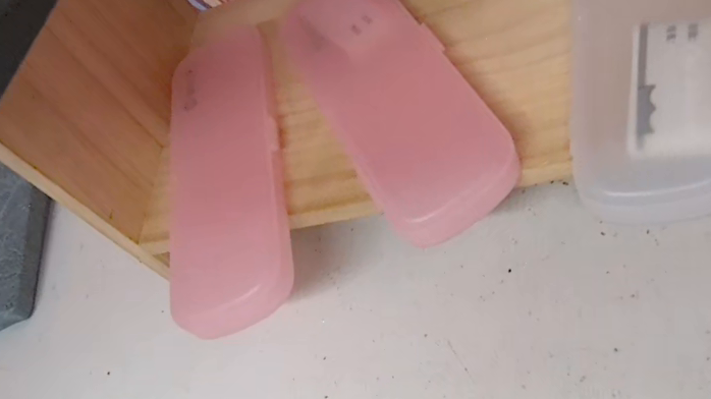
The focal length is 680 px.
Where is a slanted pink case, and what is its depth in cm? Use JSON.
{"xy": [394, 104], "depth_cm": 38.9}
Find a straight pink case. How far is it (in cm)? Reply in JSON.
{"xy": [228, 180], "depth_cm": 42.4}
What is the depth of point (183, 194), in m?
0.436
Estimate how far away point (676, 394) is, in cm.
33.9
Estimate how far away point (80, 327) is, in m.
0.549
